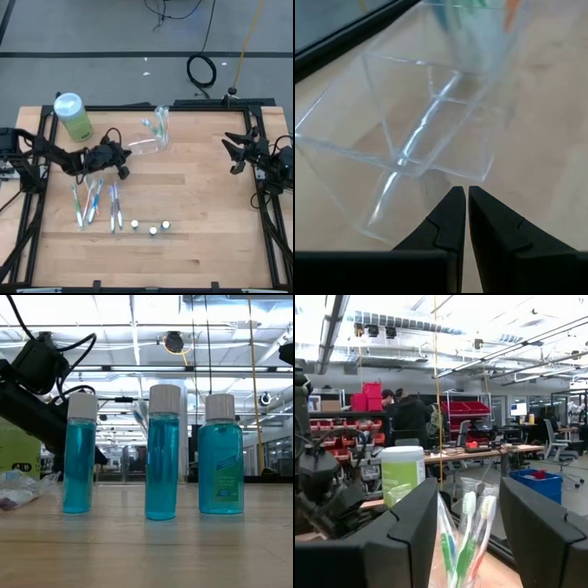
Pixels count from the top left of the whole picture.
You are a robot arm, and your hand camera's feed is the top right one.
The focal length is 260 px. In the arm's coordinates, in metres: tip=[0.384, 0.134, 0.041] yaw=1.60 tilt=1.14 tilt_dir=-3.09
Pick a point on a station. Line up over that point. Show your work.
Station: at (400, 130)
Where the gripper would land: (462, 246)
Offset right in the image: about -0.043 m
Offset up in the image: about 0.094 m
Image right, in the arm's axes = (cos(yaw), sin(yaw)) = (cos(1.60), sin(1.60)) = (-0.029, 1.000)
Image up, in the arm's axes = (-sin(yaw), cos(yaw)) = (-1.000, -0.029)
Move = offset right * image right + offset up * image up = -0.043 * (-0.029, 1.000) + 0.094 * (-1.000, -0.029) = (-0.093, -0.046) m
Target = tip + move = (0.384, 0.134) + (-0.093, -0.046) = (0.291, 0.088) m
Distance to move = sqrt((-0.093)^2 + (-0.046)^2) = 0.104 m
Already lined up (within 0.02 m)? 0.104 >= 0.02, so no
